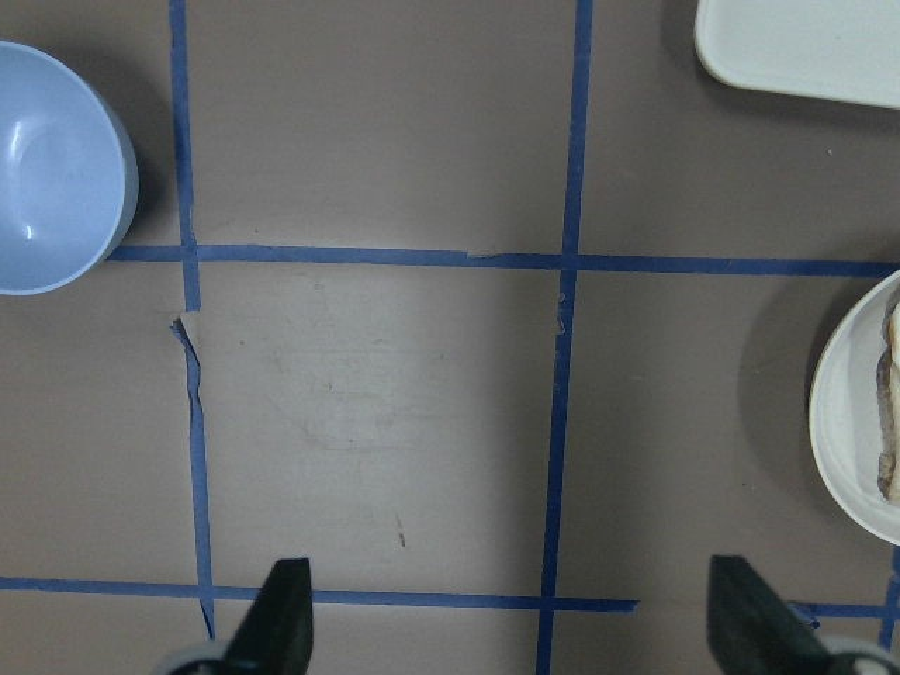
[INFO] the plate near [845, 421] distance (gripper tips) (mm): 363
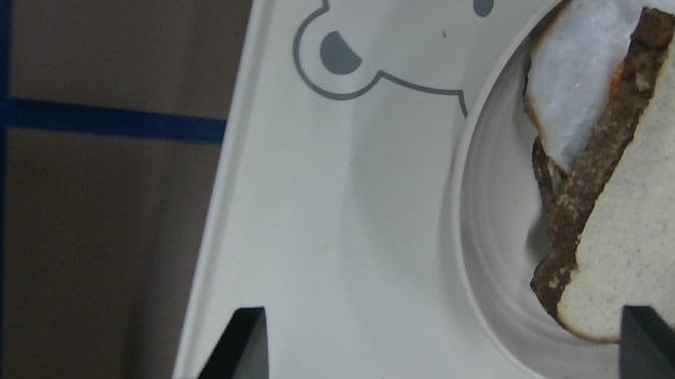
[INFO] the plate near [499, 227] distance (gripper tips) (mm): 103
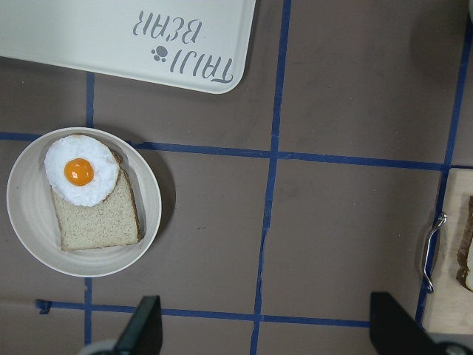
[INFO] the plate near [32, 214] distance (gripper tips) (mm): 419
